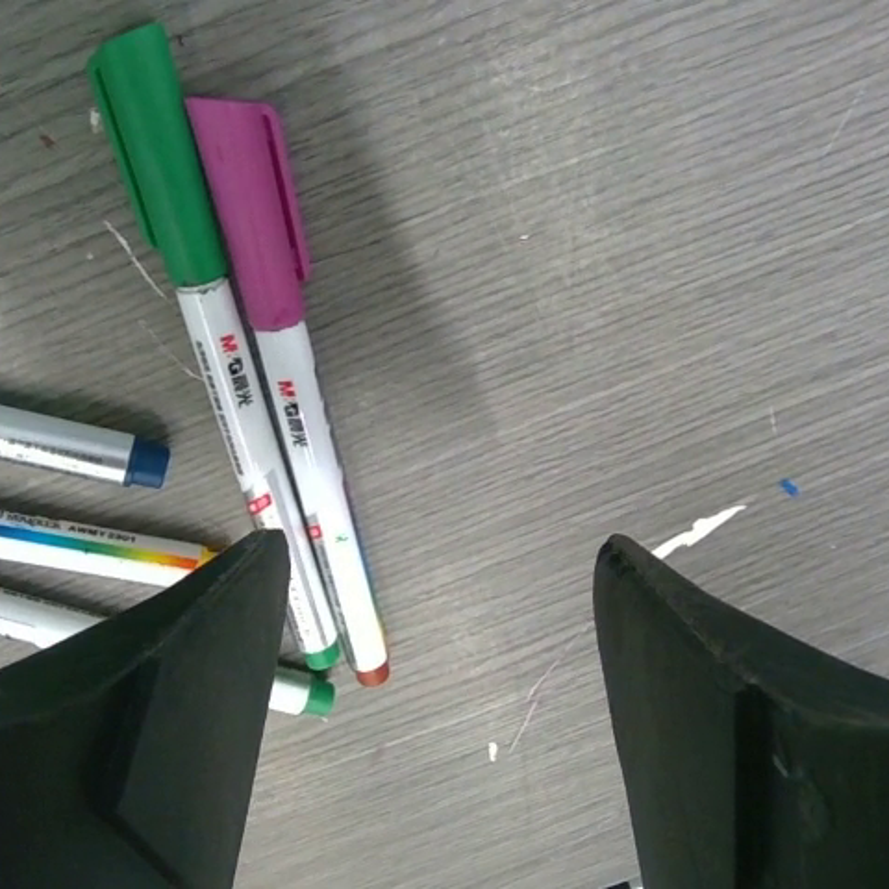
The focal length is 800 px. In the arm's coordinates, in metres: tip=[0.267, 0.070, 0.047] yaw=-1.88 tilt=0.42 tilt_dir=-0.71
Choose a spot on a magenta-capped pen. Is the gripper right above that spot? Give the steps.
Magenta-capped pen: at (247, 186)
Spot straight below the gripper: (408, 454)
Error right in the picture ≈ -0.028 m
Error up in the picture ≈ 0.062 m
Picture right, in the arm's axes = (cos(yaw), sin(yaw)) = (cos(-1.88), sin(-1.88)) = (-0.304, -0.953)
Picture up, in the arm's axes = (-sin(yaw), cos(yaw)) = (0.953, -0.304)
Move = error right × picture right + error up × picture up = -0.028 × (-0.304, -0.953) + 0.062 × (0.953, -0.304) = (0.068, 0.008) m
New position = tip + move = (0.267, 0.070) + (0.068, 0.008) = (0.335, 0.078) m
Length of the move = √(0.068² + 0.008²) = 0.068 m
Lined up (within 0.02 m)? 0.068 ≥ 0.02, so no
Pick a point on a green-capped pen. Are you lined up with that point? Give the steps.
Green-capped pen: at (154, 149)
Spot straight below the gripper: (408, 454)
Error right in the picture ≈ -0.042 m
Error up in the picture ≈ 0.069 m
Picture right, in the arm's axes = (cos(yaw), sin(yaw)) = (cos(-1.88), sin(-1.88)) = (-0.304, -0.953)
Picture up, in the arm's axes = (-sin(yaw), cos(yaw)) = (0.953, -0.304)
Move = error right × picture right + error up × picture up = -0.042 × (-0.304, -0.953) + 0.069 × (0.953, -0.304) = (0.079, 0.019) m
New position = tip + move = (0.267, 0.070) + (0.079, 0.019) = (0.346, 0.089) m
Length of the move = √(0.079² + 0.019²) = 0.081 m
Lined up (within 0.02 m)? 0.081 ≥ 0.02, so no
